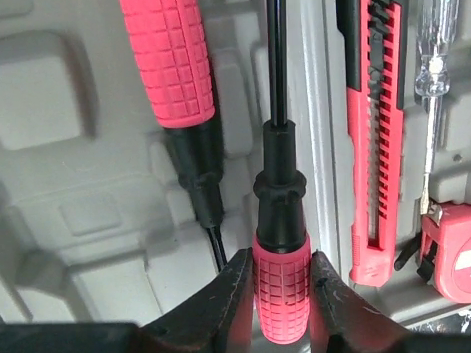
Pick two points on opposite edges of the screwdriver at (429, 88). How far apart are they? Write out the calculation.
Actual size ≈ 1.4 cm
Endpoints: (415, 87), (448, 90)
Size in the image = sqrt((448 - 415)^2 + (90 - 87)^2) = 33 px
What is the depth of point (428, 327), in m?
0.251
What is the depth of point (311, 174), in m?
0.151
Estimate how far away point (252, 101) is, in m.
0.132
